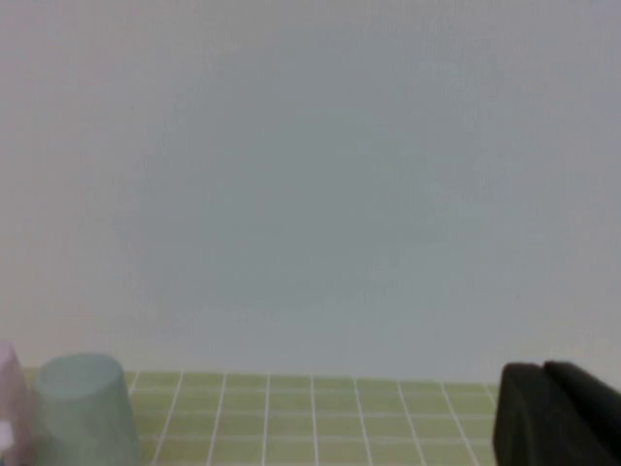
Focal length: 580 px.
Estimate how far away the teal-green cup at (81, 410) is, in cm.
38.1
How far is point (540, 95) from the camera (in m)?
0.567
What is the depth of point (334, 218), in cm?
61.2
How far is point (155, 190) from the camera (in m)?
0.600
